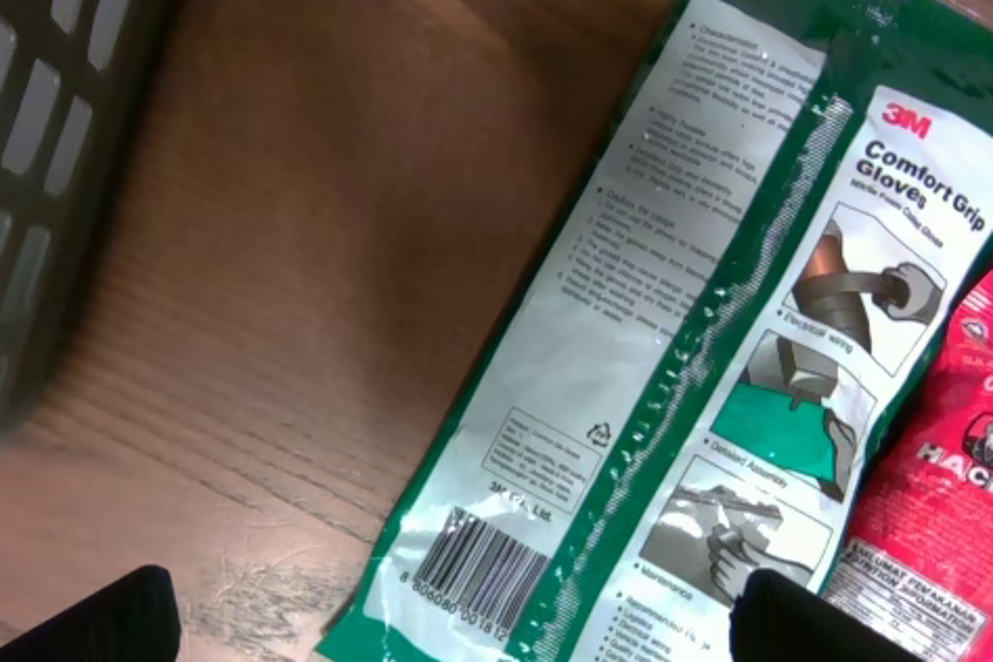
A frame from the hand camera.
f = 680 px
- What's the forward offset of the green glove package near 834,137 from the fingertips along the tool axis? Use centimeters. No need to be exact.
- 17 cm
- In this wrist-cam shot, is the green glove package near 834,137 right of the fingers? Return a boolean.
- true
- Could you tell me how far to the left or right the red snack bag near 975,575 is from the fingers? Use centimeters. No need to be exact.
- 16 cm to the right
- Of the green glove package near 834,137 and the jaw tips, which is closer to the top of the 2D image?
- the green glove package near 834,137
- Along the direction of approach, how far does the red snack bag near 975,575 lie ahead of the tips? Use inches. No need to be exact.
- 4 in
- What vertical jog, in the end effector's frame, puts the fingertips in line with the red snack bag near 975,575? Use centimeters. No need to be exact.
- 8 cm down
